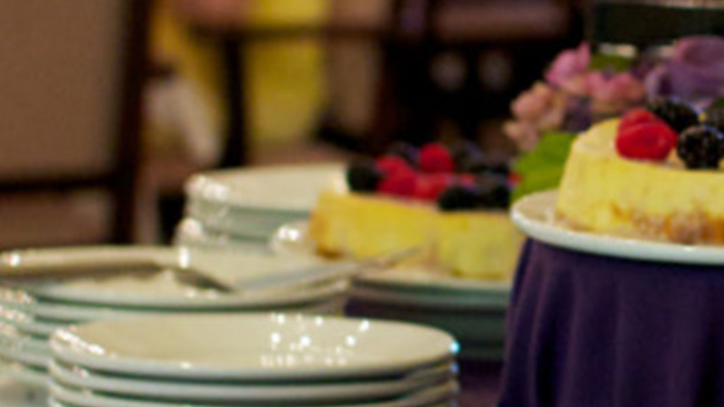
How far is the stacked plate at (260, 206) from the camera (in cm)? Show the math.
Endpoints: (184, 200), (346, 189)
Physical size ≈ 10.7 cm
Apparent size = √((346 − 184)² + (200 − 189)²) = 162 px
Focal length ≈ 3850 px
Depth = focal length × physical size ÷ apparent size = 3850 × 10.7 ÷ 162 = 254.3 cm
